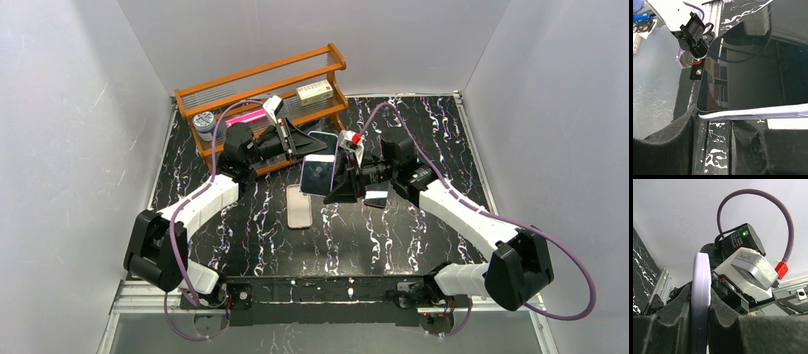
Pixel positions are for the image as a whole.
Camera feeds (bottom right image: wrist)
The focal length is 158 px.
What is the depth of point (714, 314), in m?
0.077
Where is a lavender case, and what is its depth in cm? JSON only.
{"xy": [701, 277], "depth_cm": 10.7}
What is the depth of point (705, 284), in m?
0.104
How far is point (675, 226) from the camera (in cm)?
69.3
